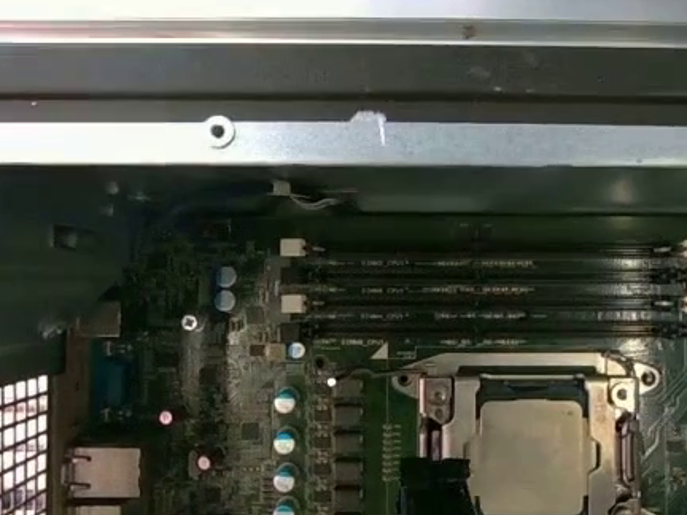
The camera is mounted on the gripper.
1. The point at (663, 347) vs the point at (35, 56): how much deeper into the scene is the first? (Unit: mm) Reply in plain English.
By about 138 mm.
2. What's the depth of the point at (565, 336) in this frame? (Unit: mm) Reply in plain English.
Roughly 237 mm from the viewpoint.
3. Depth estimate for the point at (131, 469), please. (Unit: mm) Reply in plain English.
218 mm from the camera.
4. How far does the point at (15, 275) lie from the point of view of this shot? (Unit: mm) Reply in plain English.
149 mm, roughly.
